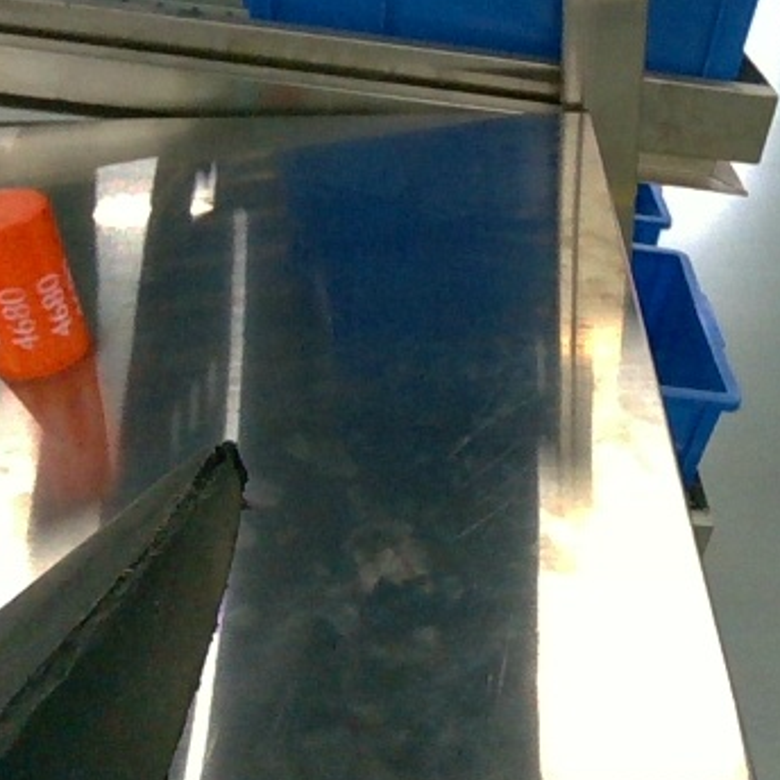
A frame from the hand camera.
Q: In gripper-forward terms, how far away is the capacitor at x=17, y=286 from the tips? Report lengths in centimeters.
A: 27.6
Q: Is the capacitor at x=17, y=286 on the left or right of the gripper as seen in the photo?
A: left
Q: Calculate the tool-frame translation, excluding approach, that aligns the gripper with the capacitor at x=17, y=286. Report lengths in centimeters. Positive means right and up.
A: (-24.6, -14.9)
